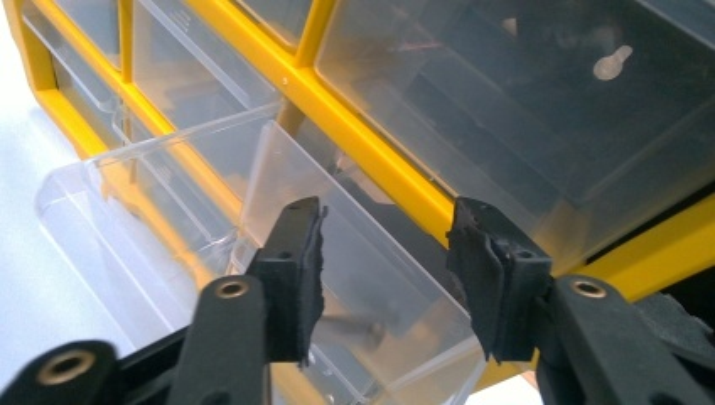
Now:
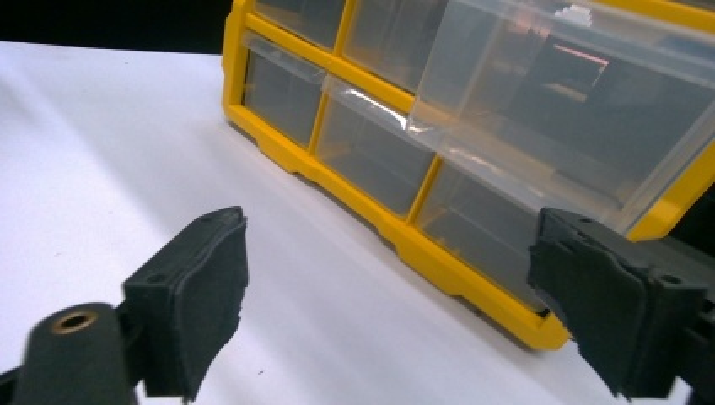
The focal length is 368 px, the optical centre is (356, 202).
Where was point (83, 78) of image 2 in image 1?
out of view
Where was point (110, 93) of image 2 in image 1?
out of view
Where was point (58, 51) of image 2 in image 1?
out of view
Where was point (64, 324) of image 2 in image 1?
on the gripper
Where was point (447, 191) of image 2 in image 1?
hidden
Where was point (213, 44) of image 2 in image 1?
out of view
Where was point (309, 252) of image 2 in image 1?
[98, 324]
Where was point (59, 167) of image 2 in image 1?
out of view
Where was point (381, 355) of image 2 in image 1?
out of view
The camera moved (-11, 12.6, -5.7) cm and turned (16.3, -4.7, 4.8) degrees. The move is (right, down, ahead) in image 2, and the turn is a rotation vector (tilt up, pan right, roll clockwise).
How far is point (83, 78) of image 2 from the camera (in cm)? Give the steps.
In image 1: out of view, so can't triangulate
Depth by eye ≈ 40.0 cm
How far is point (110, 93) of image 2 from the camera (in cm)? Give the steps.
In image 1: out of view, so can't triangulate
Depth by eye ≈ 39.1 cm
